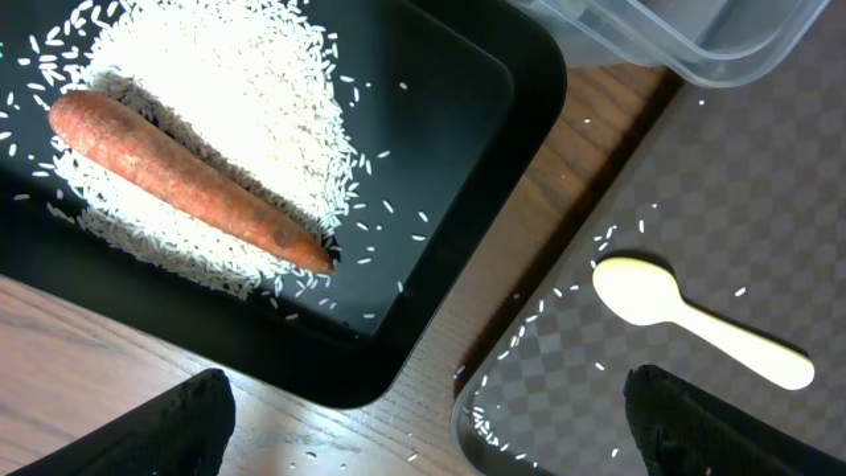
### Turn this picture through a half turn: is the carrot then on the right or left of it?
Right.

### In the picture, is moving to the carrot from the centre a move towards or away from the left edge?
Towards.

